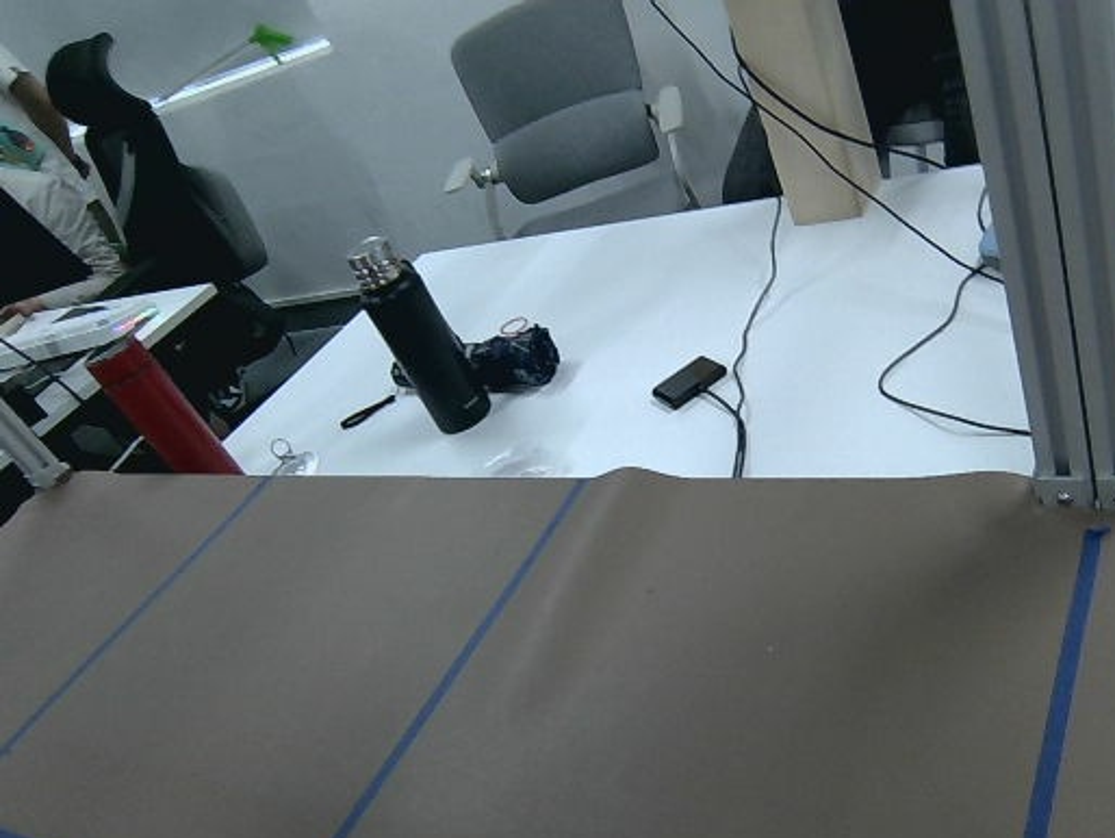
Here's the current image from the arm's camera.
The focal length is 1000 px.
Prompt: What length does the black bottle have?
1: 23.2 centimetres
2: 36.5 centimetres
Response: 1

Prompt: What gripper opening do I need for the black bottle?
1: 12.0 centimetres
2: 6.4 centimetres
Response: 2

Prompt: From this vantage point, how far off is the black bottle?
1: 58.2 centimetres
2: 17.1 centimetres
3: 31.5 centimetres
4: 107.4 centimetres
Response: 4

